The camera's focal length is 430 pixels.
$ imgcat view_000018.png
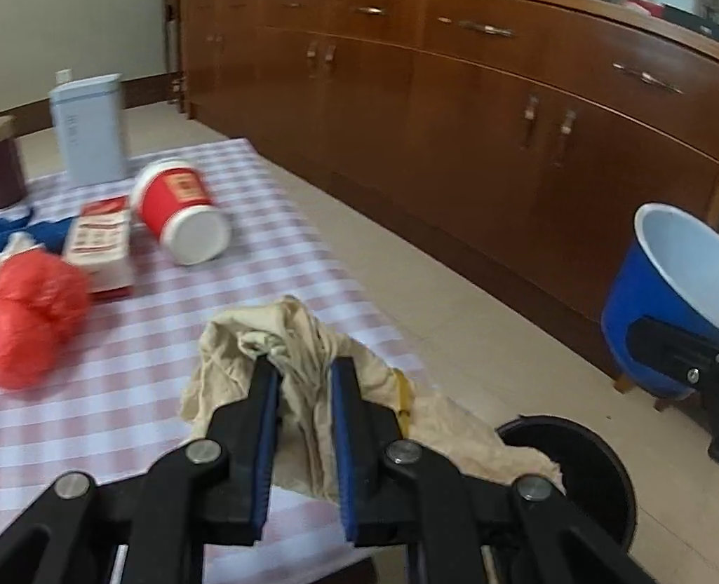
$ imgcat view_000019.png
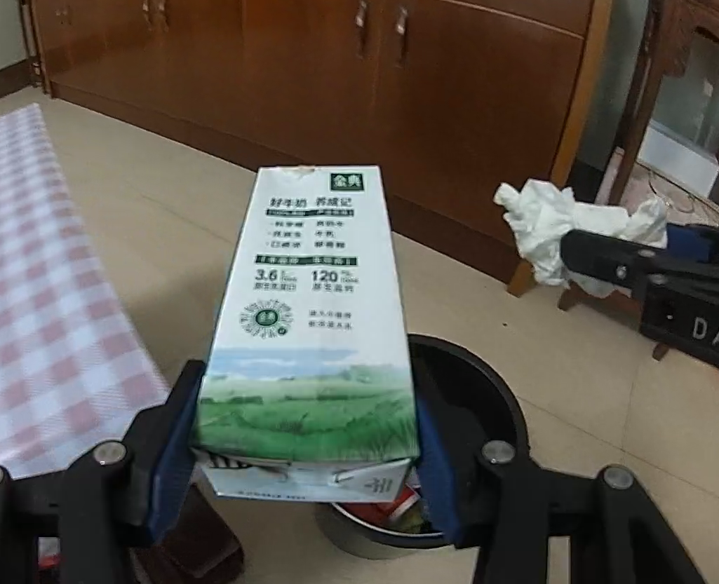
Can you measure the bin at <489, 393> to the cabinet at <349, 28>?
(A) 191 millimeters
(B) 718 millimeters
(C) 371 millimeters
B
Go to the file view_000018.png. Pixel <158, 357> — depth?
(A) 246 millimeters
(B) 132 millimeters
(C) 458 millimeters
A
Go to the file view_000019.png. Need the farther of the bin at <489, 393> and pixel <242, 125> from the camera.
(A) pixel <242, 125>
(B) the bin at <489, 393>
A
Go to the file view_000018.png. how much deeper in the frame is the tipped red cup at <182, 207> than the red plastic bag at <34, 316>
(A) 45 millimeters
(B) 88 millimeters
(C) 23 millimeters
B
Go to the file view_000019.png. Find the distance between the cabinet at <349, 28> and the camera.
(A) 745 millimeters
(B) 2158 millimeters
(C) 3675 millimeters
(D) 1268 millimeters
A
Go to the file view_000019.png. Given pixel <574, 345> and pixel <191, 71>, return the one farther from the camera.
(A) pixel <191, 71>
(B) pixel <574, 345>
A
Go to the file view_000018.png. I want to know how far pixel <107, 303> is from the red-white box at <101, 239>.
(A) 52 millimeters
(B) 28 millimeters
A
